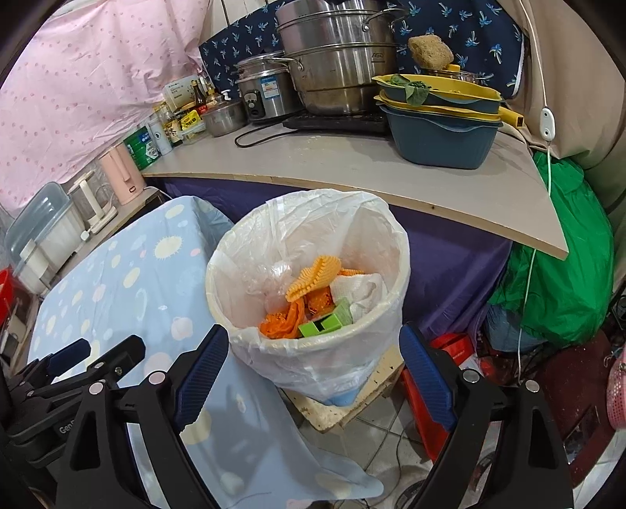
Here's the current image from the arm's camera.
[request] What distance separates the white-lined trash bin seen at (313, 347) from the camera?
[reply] 19.6 cm.
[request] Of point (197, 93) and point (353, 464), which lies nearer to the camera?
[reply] Point (353, 464).
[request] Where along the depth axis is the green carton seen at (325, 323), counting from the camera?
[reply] 22.9 cm.
